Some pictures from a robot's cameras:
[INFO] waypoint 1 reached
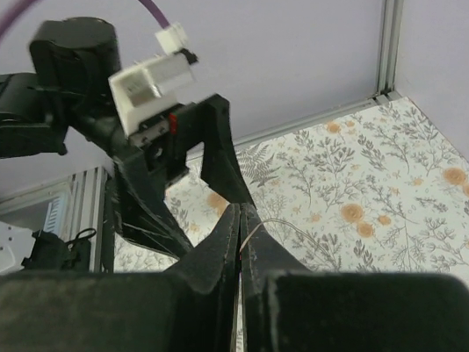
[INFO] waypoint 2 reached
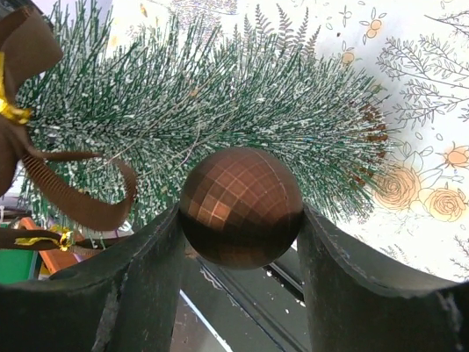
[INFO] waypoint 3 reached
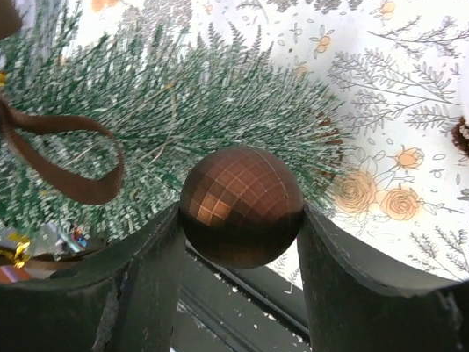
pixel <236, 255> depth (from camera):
12.3 cm
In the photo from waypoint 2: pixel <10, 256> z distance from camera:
59.0 cm
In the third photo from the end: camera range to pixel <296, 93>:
80.6 cm
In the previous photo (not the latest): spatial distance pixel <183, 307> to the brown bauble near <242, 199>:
4.3 cm
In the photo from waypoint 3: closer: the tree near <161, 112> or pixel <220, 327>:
the tree near <161, 112>
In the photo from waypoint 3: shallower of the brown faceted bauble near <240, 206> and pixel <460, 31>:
the brown faceted bauble near <240, 206>
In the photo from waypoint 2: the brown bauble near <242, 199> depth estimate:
11.8 cm
